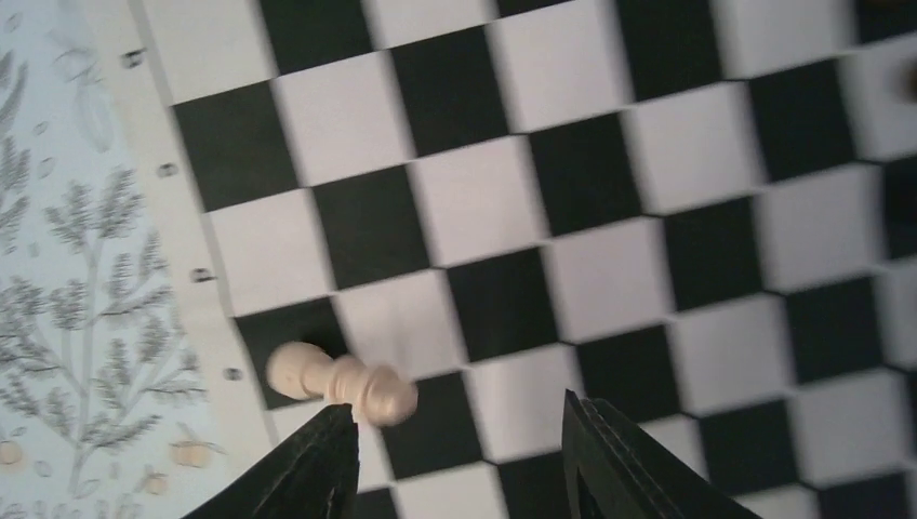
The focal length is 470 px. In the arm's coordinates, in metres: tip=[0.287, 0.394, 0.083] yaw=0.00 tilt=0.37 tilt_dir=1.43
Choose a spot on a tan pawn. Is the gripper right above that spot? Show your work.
Tan pawn: pixel (307, 375)
Where the gripper would land: (462, 344)
Error right in the image ≈ -0.052 m
Error up in the image ≈ -0.008 m
Image right, in the arm's axes = (cos(yaw), sin(yaw)) = (cos(0.00), sin(0.00)) = (1.000, 0.000)
Image up, in the arm's axes = (-sin(yaw), cos(yaw)) = (0.000, 1.000)
Move = error right * image right + error up * image up = -0.052 * (1.000, 0.000) + (-0.008) * (0.000, 1.000) = (-0.052, -0.008) m
Target = tip + move = (0.287, 0.394) + (-0.052, -0.008) = (0.235, 0.386) m
Distance to move = sqrt((-0.052)^2 + (-0.008)^2) = 0.053 m
Lined up (within 0.02 m)? 0.053 >= 0.02, so no
